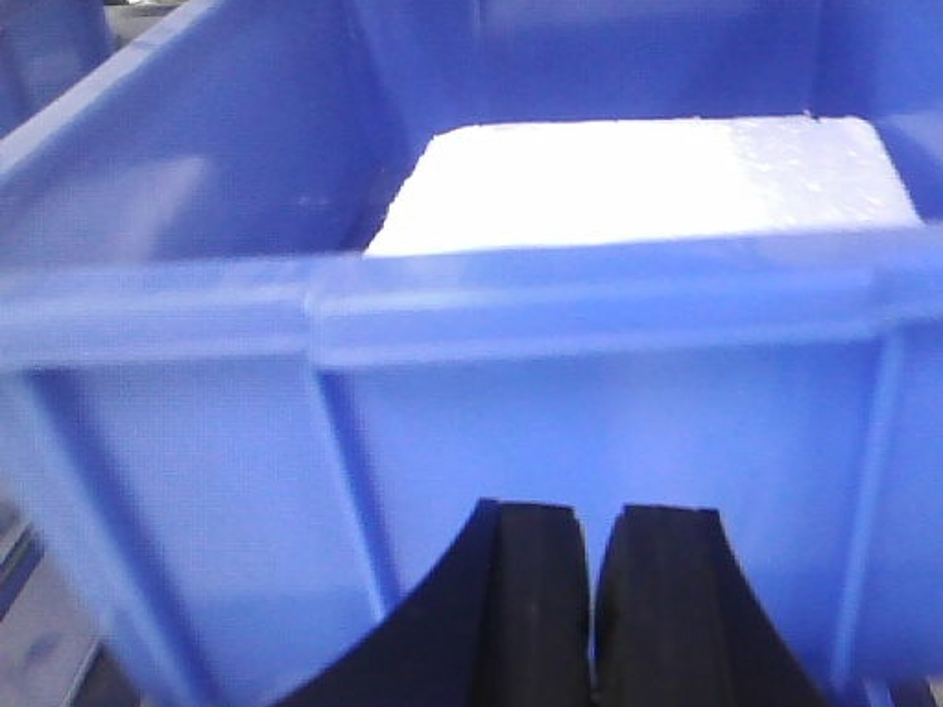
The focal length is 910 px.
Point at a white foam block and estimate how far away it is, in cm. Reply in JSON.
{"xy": [637, 185], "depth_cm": 46.7}
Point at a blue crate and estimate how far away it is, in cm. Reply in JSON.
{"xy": [591, 390], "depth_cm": 23.0}
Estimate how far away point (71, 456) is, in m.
0.243
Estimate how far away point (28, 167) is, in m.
0.272
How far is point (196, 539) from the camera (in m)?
0.266
